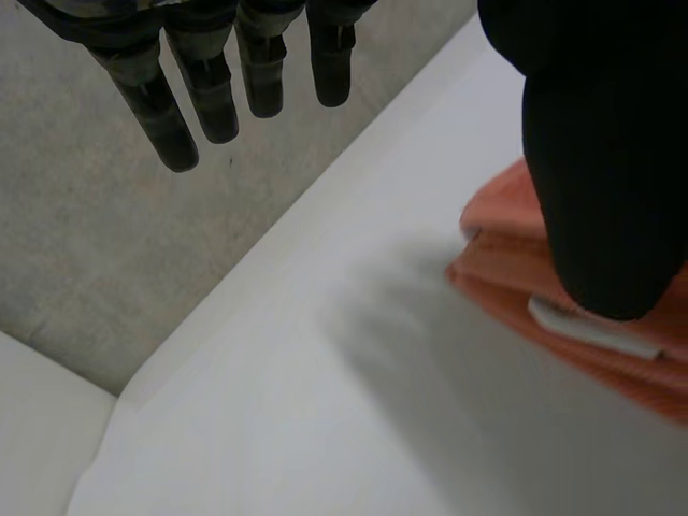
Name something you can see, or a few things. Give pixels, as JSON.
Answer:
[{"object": "white label", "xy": [591, 330]}]

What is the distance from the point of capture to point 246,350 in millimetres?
355

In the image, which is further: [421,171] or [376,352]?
[421,171]

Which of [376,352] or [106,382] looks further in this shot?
[106,382]

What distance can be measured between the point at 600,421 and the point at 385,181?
0.286 meters

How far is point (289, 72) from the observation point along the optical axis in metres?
0.563

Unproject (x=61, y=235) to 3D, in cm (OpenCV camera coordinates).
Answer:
(-36.5, -3.3, 53.9)

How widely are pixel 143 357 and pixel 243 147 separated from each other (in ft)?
1.097

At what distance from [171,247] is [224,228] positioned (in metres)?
0.076

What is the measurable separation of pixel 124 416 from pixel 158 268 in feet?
0.640

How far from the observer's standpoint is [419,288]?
0.242 m

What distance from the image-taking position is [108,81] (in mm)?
506

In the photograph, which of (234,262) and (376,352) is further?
(234,262)

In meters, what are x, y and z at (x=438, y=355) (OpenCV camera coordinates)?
(0.044, 0.044, 0.200)

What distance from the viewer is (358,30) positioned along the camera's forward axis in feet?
1.885

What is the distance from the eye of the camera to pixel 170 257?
0.585m

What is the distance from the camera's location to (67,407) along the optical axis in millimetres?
516

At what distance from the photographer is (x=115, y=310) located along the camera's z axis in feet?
1.913
